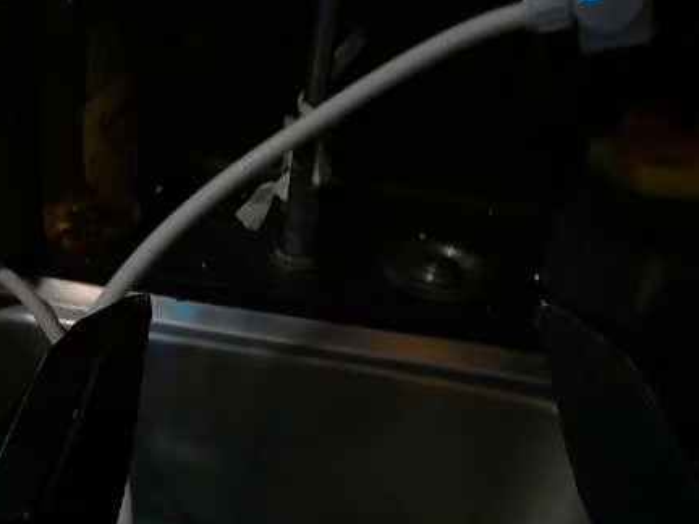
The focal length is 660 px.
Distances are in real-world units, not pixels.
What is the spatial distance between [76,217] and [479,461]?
1.038 ft

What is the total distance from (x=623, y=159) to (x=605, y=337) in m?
0.368

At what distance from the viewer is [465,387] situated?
0.427 meters

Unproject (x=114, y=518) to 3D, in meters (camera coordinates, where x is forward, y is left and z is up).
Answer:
(0.082, 0.030, -0.032)

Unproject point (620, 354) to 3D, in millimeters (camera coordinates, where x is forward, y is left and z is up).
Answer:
(87, -34, -12)

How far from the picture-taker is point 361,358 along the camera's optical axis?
0.431m

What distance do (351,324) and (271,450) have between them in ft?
0.337

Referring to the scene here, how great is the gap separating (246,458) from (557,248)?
260 millimetres

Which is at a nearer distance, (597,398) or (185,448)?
(597,398)

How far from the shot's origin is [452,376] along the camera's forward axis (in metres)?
0.429

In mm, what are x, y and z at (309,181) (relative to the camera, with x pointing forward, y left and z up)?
(403, 25, 51)

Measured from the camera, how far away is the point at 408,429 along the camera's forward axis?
44.0cm

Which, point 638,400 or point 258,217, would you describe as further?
point 258,217

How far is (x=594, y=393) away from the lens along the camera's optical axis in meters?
0.094

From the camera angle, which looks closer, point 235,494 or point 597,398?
point 597,398

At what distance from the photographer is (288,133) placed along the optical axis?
323 millimetres

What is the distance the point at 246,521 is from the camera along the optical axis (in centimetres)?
47.8

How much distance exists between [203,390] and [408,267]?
0.546 ft

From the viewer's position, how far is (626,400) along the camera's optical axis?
3.36 inches

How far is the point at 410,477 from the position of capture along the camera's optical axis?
0.455 meters

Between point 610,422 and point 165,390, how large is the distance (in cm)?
38.2
